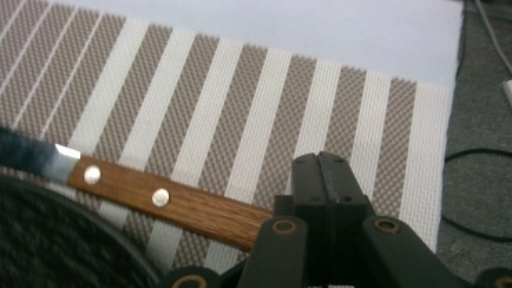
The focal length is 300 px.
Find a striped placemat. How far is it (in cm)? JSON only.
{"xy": [198, 108], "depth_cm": 12.6}
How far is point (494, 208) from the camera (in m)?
0.76
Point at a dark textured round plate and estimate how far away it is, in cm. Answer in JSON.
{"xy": [76, 277], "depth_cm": 9.1}
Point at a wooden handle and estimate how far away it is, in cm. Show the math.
Pixel: (223, 219)
Edges: (162, 218), (174, 183)
Span in pixels = √((174 - 162)² + (218 - 183)²) = 37 px
True span ≈ 1.3 cm
Distance from the camera = focal length × true span / span in pixels = 300 × 1.3 / 37 = 10.5 cm
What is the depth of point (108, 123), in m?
0.12
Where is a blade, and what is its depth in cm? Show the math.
Pixel: (47, 159)
Edges: (29, 171), (38, 141)
Span in pixels = √((38 - 29)² + (171 - 141)²) = 31 px
True span ≈ 1.2 cm
Distance from the camera = focal length × true span / span in pixels = 300 × 1.2 / 31 = 11.6 cm
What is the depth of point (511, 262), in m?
0.73
